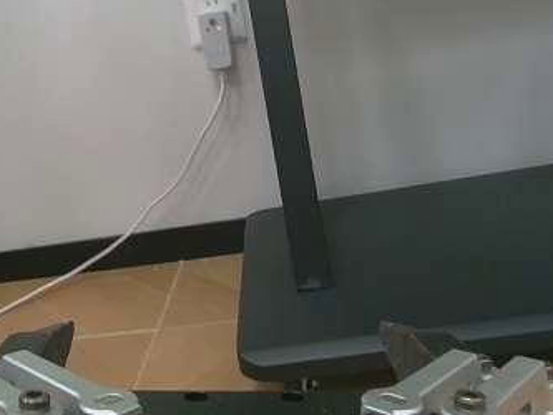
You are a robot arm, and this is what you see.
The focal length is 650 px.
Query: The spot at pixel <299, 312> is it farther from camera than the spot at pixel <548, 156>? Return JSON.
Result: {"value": false}
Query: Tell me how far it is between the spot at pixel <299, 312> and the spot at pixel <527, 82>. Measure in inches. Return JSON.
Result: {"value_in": 21.8}
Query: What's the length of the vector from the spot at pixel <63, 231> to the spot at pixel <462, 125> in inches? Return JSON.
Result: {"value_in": 27.1}
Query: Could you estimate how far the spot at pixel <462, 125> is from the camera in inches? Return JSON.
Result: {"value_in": 41.3}
